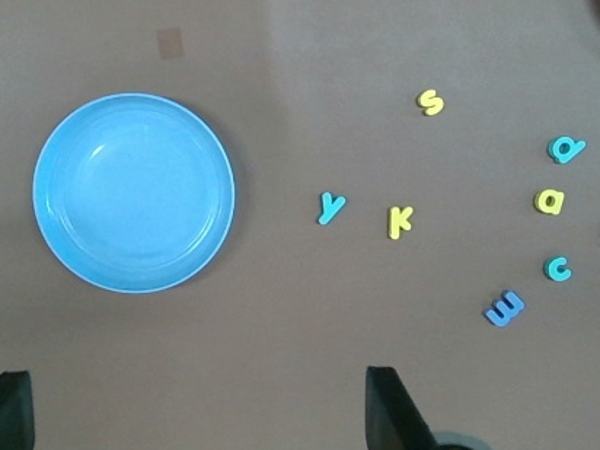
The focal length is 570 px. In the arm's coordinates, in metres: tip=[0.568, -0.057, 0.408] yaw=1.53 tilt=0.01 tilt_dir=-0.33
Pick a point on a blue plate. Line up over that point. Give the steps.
Blue plate: pixel (134, 195)
Where the gripper would land: (228, 192)
Offset right in the picture ≈ -0.095 m
Offset up in the picture ≈ -0.004 m
Picture right, in the arm's axes = (cos(yaw), sin(yaw)) = (cos(1.53), sin(1.53)) = (0.041, 0.999)
Picture up, in the arm's axes = (-sin(yaw), cos(yaw)) = (-0.999, 0.041)
Move = offset right * picture right + offset up * picture up = -0.095 * (0.041, 0.999) + (-0.004) * (-0.999, 0.041) = (0.000, -0.095) m
New position = tip + move = (0.568, -0.057) + (0.000, -0.095) = (0.568, -0.152) m
Length of the move = sqrt(0.000^2 + (-0.095)^2) = 0.095 m
Lined up already (within 0.02 m)? 0.095 >= 0.02, so no
